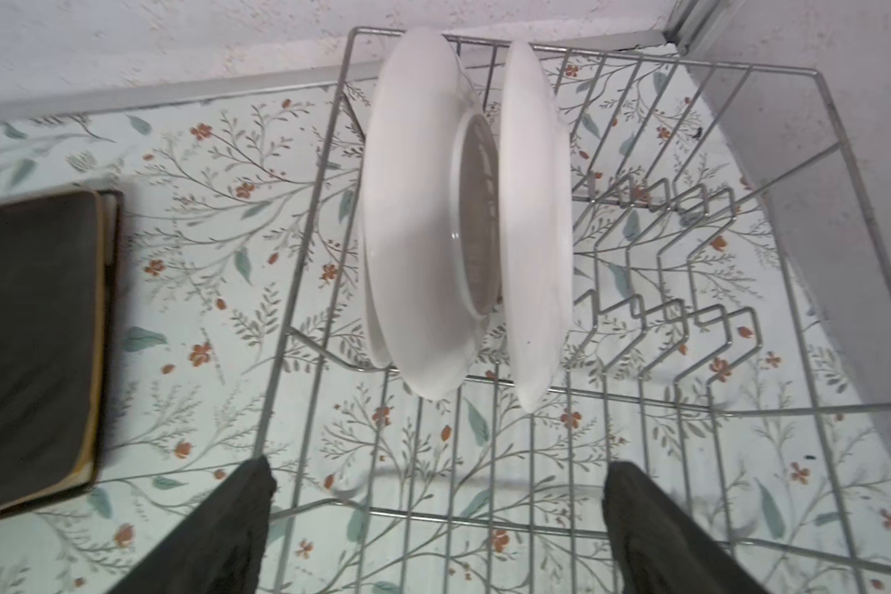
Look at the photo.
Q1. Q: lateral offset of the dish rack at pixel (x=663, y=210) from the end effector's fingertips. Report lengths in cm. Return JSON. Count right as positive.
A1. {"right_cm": 20.6}

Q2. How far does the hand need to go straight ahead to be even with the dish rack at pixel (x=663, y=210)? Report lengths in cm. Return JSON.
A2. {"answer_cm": 28.5}

